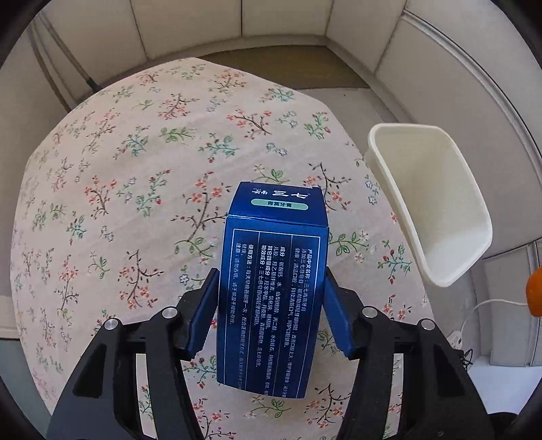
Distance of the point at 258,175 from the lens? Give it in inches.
7.9 inches
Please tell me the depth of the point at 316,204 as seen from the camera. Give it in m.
0.124 metres
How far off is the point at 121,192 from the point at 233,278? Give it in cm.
17.8 centimetres
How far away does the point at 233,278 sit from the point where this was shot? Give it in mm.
106 millimetres
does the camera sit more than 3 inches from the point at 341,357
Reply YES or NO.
YES
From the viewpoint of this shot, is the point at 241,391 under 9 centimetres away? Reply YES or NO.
NO
